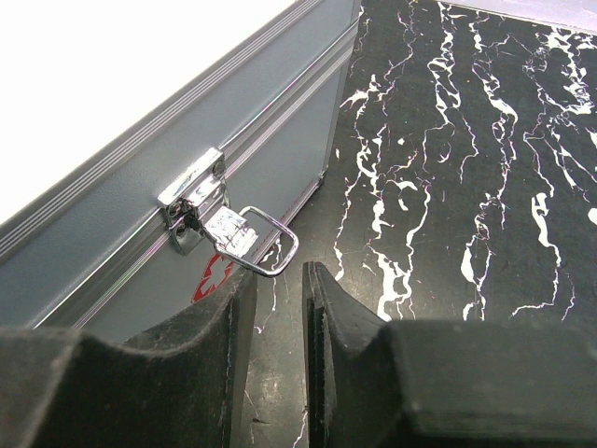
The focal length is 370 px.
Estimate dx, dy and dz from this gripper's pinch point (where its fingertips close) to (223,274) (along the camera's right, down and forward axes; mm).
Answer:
(-33, 9, 52)

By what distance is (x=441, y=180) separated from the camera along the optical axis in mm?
298

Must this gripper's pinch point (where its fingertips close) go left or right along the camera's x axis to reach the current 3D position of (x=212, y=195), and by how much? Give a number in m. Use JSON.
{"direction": "left", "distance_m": 0.023}

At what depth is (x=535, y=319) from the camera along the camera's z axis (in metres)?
0.241

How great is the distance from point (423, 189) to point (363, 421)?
0.861ft

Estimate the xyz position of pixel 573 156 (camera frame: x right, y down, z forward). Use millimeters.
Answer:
(244, -63, 323)

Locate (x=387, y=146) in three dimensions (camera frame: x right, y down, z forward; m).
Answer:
(0.076, -0.070, 0.313)

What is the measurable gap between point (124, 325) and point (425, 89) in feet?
1.104

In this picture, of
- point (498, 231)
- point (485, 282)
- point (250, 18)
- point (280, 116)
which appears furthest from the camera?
point (498, 231)

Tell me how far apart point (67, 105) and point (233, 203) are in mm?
84

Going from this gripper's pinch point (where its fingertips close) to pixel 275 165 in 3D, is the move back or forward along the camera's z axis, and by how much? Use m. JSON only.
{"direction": "forward", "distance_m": 0.042}

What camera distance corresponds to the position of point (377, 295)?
0.242 m

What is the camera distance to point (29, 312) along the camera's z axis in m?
0.093

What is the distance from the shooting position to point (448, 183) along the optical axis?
0.972ft

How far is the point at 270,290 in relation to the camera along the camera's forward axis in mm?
239

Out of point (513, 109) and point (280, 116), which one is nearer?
point (280, 116)

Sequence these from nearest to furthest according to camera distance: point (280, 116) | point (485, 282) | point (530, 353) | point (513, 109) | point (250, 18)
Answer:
point (530, 353) → point (250, 18) → point (280, 116) → point (485, 282) → point (513, 109)

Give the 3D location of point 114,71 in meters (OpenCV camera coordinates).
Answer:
(-0.052, -0.044, 0.102)

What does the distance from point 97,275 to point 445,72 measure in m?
0.380

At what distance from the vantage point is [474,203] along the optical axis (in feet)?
0.944

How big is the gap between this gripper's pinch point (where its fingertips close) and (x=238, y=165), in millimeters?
45

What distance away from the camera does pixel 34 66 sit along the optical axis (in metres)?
0.100

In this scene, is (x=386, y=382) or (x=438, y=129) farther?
(x=438, y=129)

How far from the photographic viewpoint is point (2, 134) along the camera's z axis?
0.286 feet

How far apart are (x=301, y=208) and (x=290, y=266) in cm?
4.8

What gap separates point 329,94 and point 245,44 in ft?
0.314

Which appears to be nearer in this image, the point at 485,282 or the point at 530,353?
the point at 530,353
